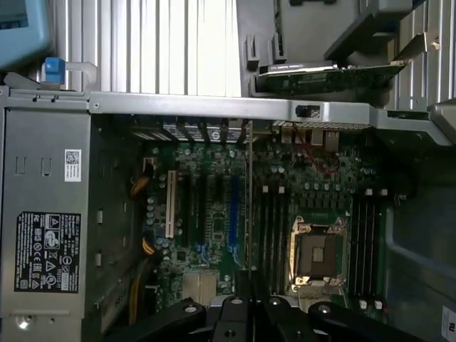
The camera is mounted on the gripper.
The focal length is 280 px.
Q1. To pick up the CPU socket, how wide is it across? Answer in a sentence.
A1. That'd be about 0.08 m.

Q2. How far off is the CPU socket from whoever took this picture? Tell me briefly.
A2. About 0.38 m.

